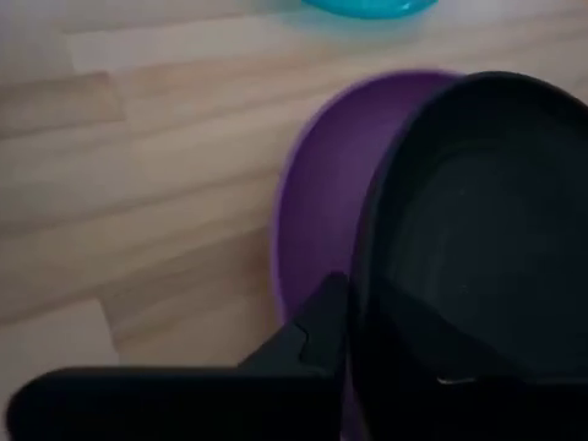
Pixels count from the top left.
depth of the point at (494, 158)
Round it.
16 cm.
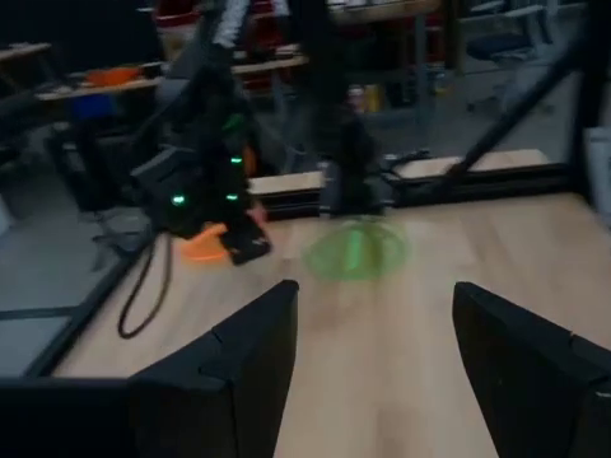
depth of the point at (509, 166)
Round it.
74 cm.
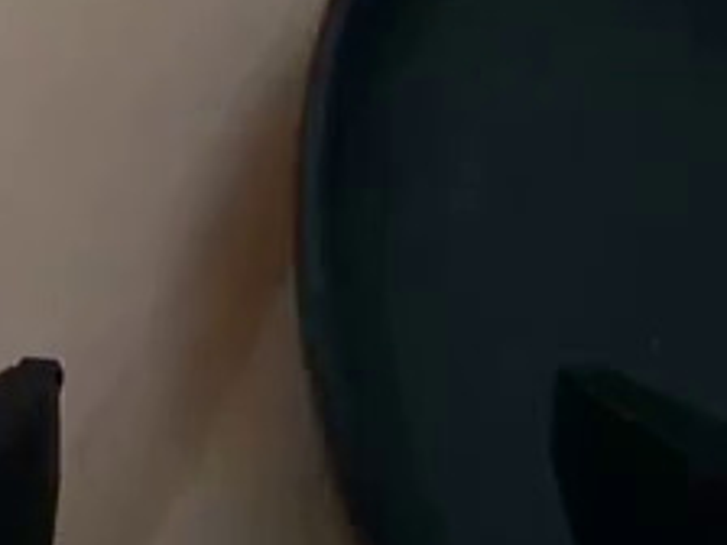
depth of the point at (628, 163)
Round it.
18 cm.
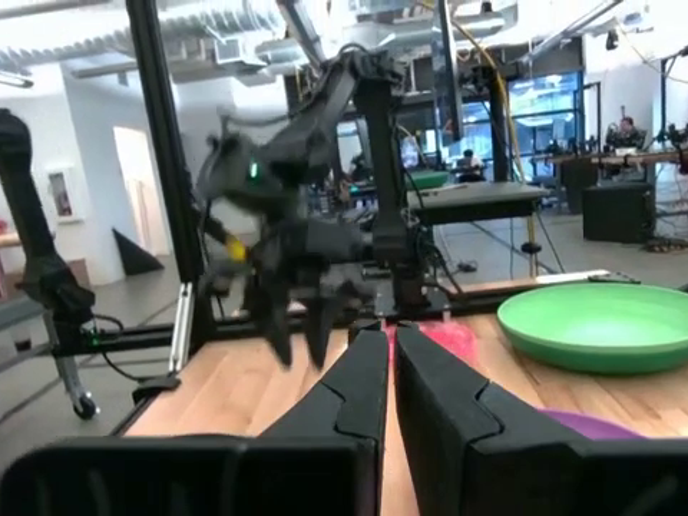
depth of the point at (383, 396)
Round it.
7 cm.
